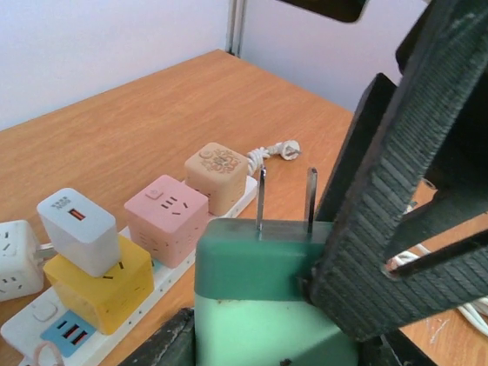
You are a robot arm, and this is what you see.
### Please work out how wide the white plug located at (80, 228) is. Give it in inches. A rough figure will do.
3 in

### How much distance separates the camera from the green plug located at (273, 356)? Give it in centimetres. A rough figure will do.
8 cm

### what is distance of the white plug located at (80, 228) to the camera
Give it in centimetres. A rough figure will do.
23 cm

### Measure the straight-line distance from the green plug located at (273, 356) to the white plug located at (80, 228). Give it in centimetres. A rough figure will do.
20 cm

